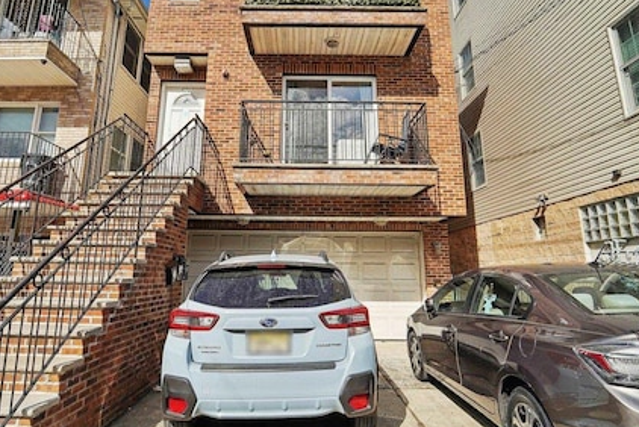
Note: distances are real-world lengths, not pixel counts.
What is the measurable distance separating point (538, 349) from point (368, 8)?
6875mm

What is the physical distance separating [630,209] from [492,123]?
202 inches

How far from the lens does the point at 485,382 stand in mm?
3581

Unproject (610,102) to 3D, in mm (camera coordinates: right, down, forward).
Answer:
(5347, -2072, 7478)

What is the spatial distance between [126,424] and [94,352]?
2.88 ft

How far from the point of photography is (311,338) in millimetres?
3263

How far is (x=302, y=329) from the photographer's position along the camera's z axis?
3.26 metres

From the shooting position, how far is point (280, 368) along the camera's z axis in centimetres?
320

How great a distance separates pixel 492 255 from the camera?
1134 centimetres

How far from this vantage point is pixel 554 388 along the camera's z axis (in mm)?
2722

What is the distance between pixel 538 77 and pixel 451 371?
8.10 meters

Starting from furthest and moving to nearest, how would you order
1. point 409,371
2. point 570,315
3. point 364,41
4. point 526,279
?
point 364,41 > point 409,371 > point 526,279 > point 570,315

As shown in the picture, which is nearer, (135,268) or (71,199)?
(135,268)

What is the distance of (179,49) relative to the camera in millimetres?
8468

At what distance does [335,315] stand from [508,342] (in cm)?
136

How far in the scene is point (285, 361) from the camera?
3.21 m

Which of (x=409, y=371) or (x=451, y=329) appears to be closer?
(x=451, y=329)

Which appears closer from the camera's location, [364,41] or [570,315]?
[570,315]

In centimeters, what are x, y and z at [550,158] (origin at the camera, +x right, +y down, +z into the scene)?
(514, -127, 912)

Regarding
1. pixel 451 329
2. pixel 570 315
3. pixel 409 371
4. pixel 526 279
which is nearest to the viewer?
pixel 570 315

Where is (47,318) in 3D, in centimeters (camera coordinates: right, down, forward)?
(-252, 96, 373)

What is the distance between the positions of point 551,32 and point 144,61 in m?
11.4

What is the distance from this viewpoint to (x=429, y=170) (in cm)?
704
